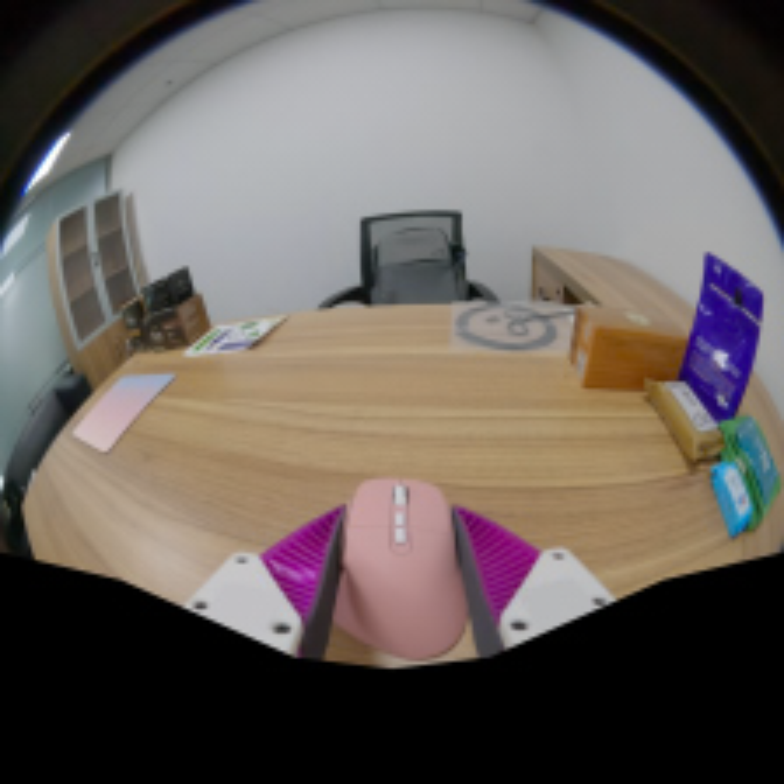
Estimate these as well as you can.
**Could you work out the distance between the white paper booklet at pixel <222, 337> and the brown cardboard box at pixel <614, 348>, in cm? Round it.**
65

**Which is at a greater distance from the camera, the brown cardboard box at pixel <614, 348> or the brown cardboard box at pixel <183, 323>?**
brown cardboard box at pixel <183, 323>

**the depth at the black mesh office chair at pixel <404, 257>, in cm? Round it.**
103

